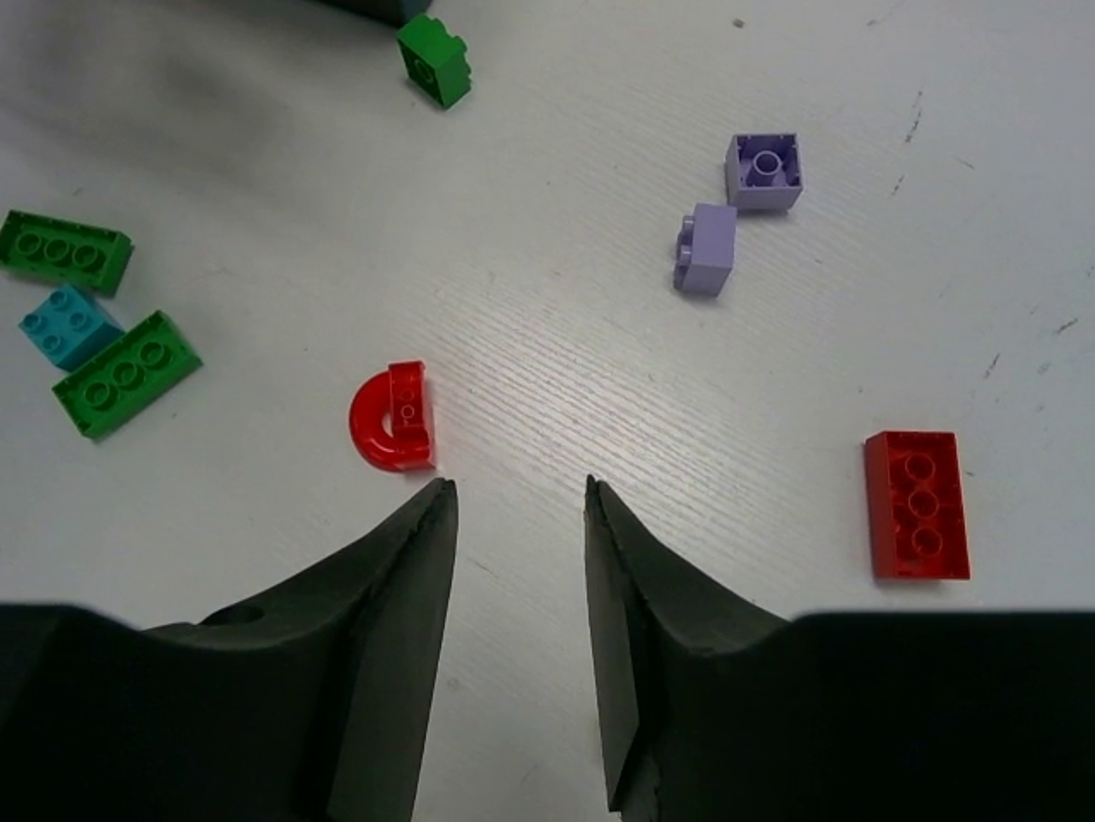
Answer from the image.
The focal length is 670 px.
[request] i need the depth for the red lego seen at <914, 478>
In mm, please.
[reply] 291
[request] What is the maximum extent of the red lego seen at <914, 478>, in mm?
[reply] 65
